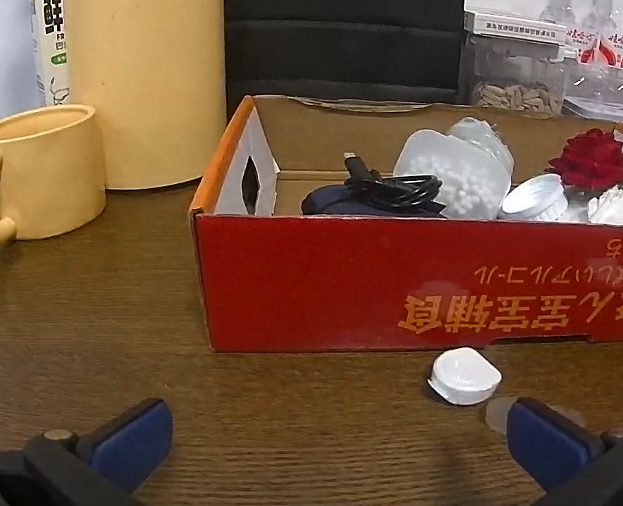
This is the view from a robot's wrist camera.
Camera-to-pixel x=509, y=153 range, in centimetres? 39 cm
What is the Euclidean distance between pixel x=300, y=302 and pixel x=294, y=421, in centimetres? 5 cm
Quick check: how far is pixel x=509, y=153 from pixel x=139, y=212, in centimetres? 29 cm
